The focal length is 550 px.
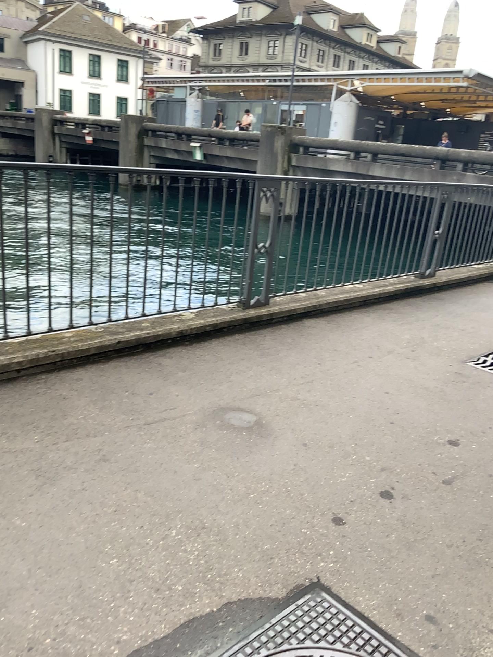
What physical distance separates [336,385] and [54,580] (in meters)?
2.06

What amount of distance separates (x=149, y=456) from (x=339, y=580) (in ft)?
3.20

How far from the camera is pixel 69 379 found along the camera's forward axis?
3.05 meters

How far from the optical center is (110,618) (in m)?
1.59

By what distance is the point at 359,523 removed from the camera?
2.11 meters

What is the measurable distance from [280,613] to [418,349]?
281cm

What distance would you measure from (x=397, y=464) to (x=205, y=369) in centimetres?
131

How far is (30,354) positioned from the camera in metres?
3.09

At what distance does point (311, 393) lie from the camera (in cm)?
321

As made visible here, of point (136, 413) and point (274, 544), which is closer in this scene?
point (274, 544)

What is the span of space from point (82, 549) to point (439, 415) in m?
2.06

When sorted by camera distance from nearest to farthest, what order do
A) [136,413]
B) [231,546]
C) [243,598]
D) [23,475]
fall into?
1. [243,598]
2. [231,546]
3. [23,475]
4. [136,413]

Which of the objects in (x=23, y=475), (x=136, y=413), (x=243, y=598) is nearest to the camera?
(x=243, y=598)

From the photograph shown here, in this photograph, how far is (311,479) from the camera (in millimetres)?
2363

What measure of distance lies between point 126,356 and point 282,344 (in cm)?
113

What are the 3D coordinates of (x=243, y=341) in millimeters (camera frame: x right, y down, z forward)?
(-11, 143, 3904)

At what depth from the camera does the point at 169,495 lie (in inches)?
84.9

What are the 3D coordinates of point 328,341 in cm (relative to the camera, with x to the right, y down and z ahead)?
(62, 15, 406)

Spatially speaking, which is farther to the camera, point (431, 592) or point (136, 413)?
point (136, 413)

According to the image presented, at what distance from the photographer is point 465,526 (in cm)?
213

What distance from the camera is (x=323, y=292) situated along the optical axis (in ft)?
15.8

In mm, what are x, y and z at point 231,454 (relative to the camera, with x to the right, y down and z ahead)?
(-66, 606, 2496)

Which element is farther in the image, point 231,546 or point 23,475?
point 23,475
